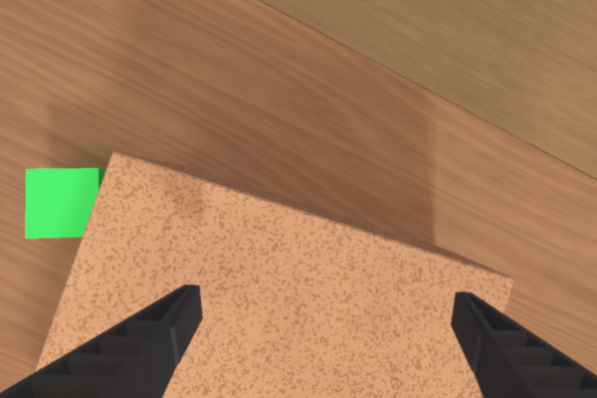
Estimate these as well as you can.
end effector tip to the block at <60, 201> distance (centimeters): 14.8
fingertip-to-box at <278, 314> lateral offset (centimeters; count right as positive): -1.8
fingertip-to-point at <47, 119> displacement (centimeters; positive means right and down and forward): [-16.3, -3.9, 11.3]
end-effector offset to the point at <394, 140> (centimeters; positive means right and down and forward): [4.0, -2.4, 12.7]
fingertip advance needed to reach the box at <278, 314> (centimeters): 1.9
vertical gripper jog to the box at <278, 314> in wrist frame (centimeters; positive means down): 1.9
